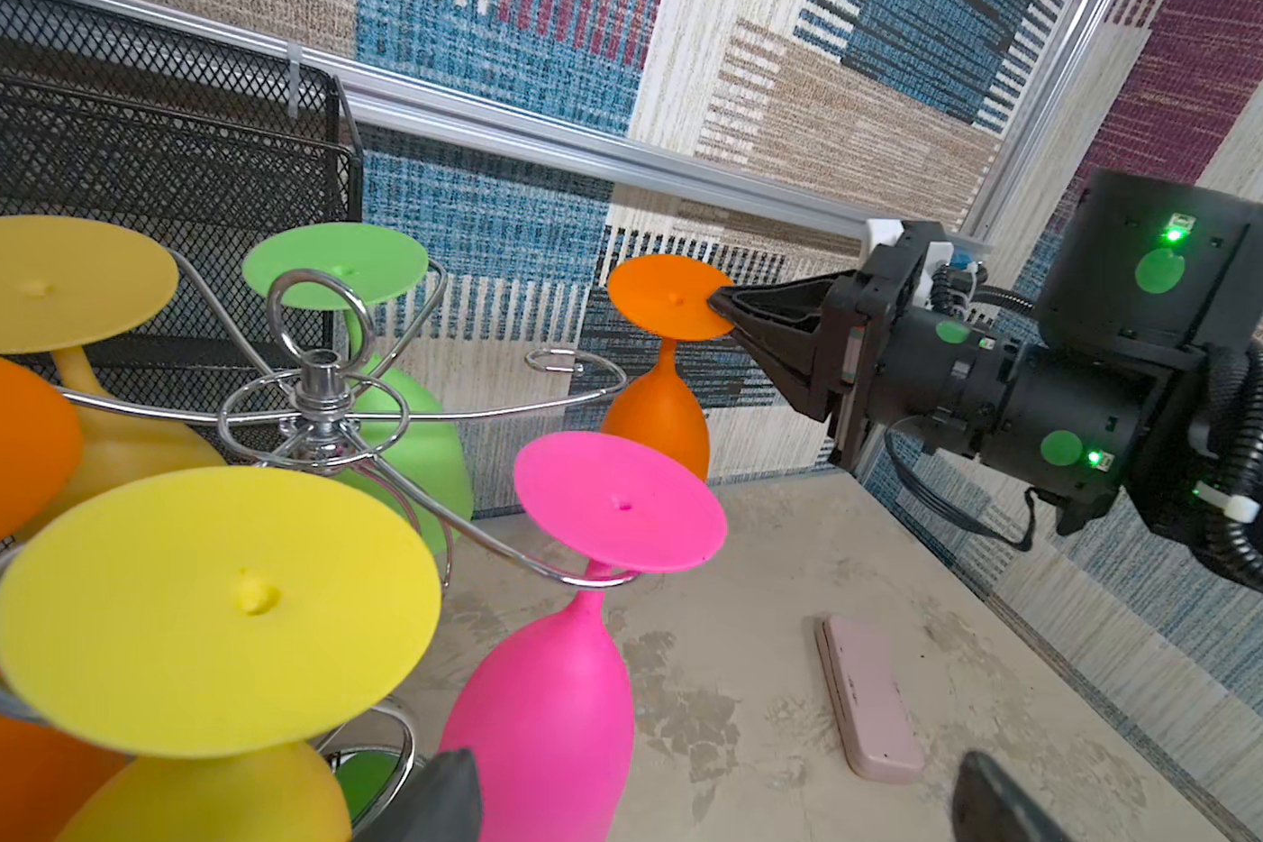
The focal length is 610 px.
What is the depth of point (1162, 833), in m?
0.62
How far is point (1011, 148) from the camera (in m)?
0.80
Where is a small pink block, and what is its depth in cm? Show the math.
Position in the image: (867, 703)
Edges: (832, 710), (897, 688)
Size in the image = sqrt((897 - 832)^2 + (710 - 688)^2) = 69 px
True size ≈ 7.1 cm
Distance = focal length * true size / size in the image = 610 * 7.1 / 69 = 62.8 cm
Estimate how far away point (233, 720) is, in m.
0.11
